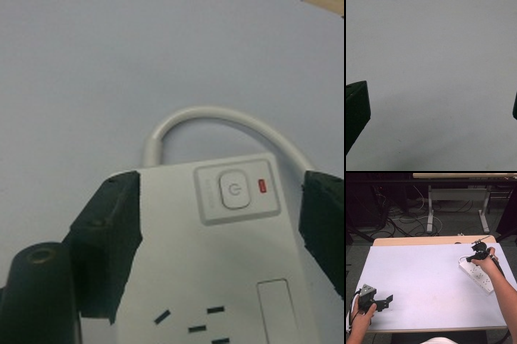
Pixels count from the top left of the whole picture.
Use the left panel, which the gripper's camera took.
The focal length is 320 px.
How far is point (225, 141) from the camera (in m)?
0.186
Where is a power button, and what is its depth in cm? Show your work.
Position in the image: (234, 191)
Opposite edges: (231, 171), (237, 207)
Apparent span = sqrt((237 - 231)^2 + (207 - 171)^2) = 36 px
Physical span: about 1.8 cm
Depth = focal length * physical span / apparent span = 320 * 1.8 / 36 = 16.0 cm
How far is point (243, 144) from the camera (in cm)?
18.6
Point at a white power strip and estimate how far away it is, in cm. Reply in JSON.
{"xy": [212, 293], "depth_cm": 13.8}
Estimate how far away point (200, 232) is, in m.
0.146
